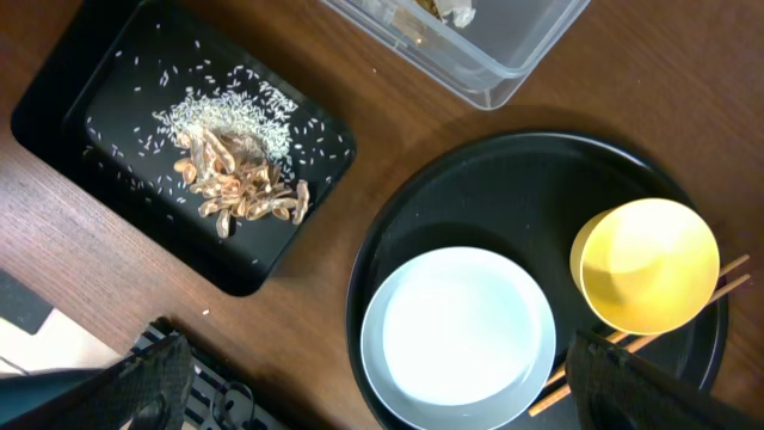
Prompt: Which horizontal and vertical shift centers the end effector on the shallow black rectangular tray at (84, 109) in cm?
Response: Left: 29.6 centimeters, up: 0.0 centimeters.

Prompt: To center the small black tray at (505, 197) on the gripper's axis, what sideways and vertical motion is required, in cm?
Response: Right: 11.9 centimeters, down: 7.9 centimeters.

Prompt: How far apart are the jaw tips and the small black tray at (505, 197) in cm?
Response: 31.4 centimeters.

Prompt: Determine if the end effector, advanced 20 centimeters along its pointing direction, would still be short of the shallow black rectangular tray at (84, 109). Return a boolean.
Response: True

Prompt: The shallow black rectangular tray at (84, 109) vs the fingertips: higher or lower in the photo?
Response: Higher.

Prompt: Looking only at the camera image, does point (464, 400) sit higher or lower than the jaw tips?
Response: Lower.

